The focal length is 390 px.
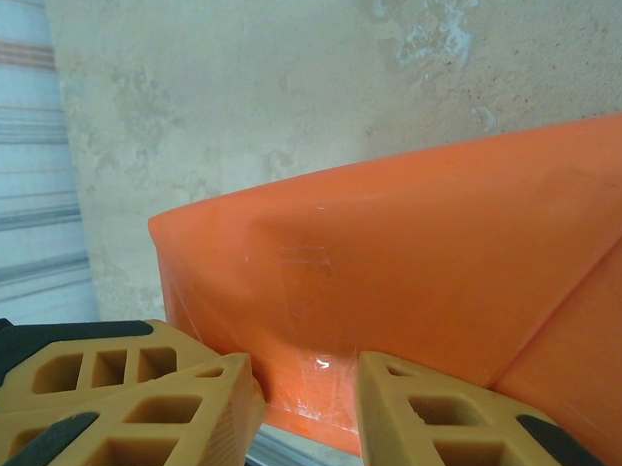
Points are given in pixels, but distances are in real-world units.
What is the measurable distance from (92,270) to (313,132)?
0.453 metres

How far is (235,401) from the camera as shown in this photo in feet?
0.257

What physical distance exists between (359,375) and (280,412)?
32 millimetres

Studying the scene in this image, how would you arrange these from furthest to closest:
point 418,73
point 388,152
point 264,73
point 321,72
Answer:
1. point 264,73
2. point 321,72
3. point 388,152
4. point 418,73

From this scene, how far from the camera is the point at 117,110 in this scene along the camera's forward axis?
0.442 metres

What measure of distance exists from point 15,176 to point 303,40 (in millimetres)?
485

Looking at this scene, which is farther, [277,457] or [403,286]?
[277,457]

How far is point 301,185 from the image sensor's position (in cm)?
9.0

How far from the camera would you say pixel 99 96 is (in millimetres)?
464

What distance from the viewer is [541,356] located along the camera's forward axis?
0.213ft

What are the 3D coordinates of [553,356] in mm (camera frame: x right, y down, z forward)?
(39, 20, 64)

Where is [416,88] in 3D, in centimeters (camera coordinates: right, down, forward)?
(6.0, -8.3, 22.4)

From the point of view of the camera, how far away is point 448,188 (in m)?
0.069

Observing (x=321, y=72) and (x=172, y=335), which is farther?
(x=321, y=72)

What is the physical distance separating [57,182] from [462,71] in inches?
22.86

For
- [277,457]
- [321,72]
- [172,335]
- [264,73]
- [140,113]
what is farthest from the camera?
[140,113]

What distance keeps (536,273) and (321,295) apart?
1.72 inches

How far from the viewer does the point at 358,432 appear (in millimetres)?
92

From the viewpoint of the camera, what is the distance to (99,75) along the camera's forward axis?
1.492 feet

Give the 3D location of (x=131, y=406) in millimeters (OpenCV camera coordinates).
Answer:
(-31, 30, 68)

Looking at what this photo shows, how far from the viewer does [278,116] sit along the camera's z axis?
0.293 m

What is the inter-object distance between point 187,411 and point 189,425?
13 millimetres
